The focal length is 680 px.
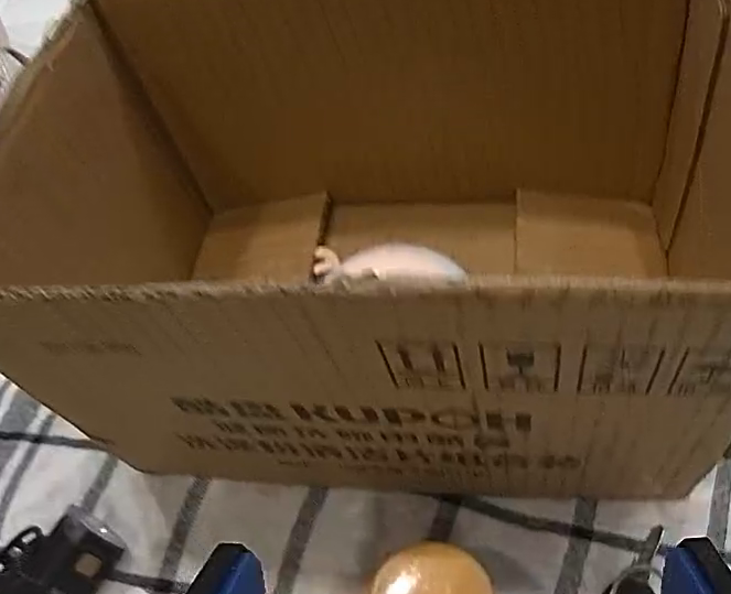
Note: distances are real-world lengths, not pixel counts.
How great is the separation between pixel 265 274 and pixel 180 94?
92 millimetres

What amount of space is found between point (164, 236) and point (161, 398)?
130 millimetres

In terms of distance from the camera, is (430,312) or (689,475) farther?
(689,475)

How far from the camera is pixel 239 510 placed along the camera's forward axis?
26.7 cm

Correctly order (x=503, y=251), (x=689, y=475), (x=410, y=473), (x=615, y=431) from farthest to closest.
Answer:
(x=503, y=251)
(x=410, y=473)
(x=689, y=475)
(x=615, y=431)

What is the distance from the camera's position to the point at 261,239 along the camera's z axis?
0.325 metres

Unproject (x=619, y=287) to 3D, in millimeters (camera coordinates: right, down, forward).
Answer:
(45, -2, 115)

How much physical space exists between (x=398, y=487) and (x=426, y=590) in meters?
0.053

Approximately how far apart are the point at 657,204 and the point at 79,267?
0.244 metres

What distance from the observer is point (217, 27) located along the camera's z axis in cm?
25.2

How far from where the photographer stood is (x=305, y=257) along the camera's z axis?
1.015 feet

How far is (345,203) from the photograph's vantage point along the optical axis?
329mm

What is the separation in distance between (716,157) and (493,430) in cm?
11.6

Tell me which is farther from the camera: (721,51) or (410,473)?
(410,473)

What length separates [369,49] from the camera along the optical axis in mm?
253

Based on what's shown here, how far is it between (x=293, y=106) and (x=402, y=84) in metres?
0.049

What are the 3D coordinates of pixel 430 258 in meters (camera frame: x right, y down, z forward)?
(0.026, -0.016, 0.272)

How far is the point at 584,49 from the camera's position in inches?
9.20

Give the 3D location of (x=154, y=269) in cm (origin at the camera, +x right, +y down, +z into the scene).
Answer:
(-9.5, -1.4, 29.8)

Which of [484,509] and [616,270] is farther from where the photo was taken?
[616,270]

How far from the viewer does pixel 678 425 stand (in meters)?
0.161

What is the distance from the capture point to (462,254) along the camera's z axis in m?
0.303

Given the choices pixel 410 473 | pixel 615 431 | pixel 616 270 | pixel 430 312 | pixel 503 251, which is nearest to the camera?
pixel 430 312
